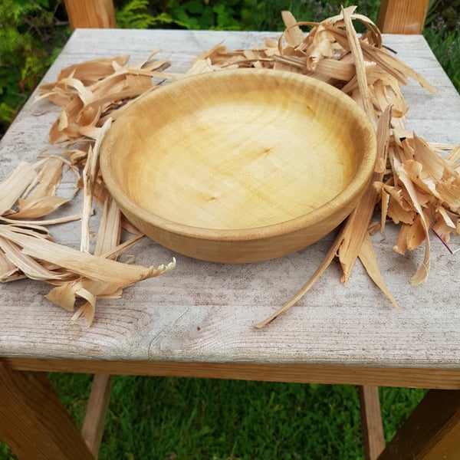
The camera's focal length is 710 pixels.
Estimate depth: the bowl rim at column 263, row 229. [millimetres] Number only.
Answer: 531
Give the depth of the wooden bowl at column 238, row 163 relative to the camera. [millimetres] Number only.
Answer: 654
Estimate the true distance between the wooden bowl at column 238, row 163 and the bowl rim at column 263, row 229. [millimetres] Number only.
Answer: 138
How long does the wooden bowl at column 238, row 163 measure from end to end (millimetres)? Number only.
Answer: 242
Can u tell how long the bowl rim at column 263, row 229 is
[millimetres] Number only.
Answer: 209
